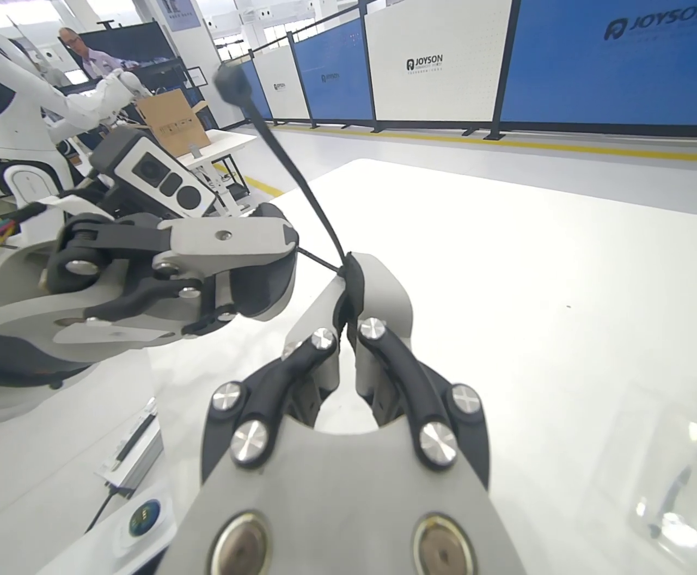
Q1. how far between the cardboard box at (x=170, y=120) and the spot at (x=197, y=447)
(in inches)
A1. Approx. 62.8 inches.

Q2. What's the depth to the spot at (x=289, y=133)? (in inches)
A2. Approx. 142.2 inches.

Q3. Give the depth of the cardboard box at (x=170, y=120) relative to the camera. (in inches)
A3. Approx. 48.5 inches.

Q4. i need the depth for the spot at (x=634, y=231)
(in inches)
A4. Approx. 11.3 inches.

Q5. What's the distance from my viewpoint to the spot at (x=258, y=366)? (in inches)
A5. Approx. 10.2 inches.

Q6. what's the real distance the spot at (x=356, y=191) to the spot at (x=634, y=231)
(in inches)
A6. Approx. 16.3 inches.

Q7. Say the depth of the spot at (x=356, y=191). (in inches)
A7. Approx. 20.4 inches.

